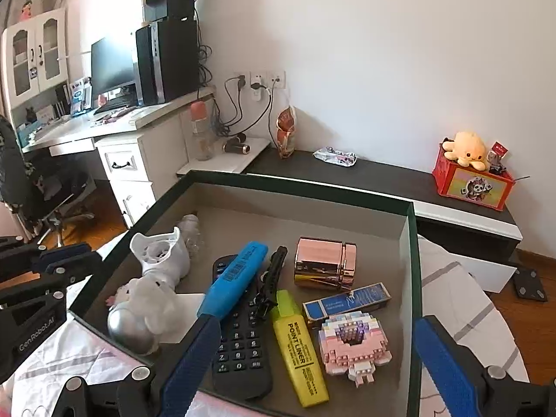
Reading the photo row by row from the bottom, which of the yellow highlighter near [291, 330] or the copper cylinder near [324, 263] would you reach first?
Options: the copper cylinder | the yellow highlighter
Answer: the yellow highlighter
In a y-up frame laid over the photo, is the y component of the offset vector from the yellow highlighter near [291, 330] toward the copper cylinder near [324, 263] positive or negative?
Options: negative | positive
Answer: positive
